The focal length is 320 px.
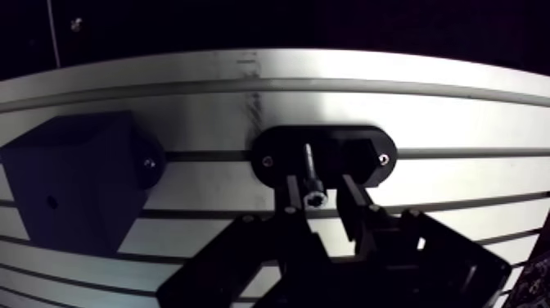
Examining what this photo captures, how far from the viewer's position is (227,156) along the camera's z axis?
228mm

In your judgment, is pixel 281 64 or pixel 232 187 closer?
pixel 281 64

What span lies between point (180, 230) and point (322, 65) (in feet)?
0.556

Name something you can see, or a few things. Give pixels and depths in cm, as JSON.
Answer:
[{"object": "dark block", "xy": [69, 180], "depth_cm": 15.4}, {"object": "black oval holder", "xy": [373, 151], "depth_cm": 20.0}]

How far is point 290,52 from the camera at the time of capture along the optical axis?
19.5 centimetres

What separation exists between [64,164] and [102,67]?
8.3 cm

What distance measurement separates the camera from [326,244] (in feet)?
0.830

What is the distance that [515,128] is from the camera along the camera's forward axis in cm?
20.9

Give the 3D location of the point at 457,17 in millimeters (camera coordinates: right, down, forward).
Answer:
(146, -105, 186)

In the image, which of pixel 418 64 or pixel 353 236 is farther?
pixel 418 64

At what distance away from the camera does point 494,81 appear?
0.196 m

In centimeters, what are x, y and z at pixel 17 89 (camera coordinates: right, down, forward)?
(-20.8, -5.7, 20.2)

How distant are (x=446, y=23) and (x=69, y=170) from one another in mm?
268

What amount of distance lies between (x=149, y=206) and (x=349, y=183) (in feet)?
0.526

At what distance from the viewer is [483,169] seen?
0.737ft

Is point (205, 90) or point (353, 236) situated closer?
point (353, 236)

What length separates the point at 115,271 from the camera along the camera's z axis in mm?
273

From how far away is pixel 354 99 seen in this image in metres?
0.206
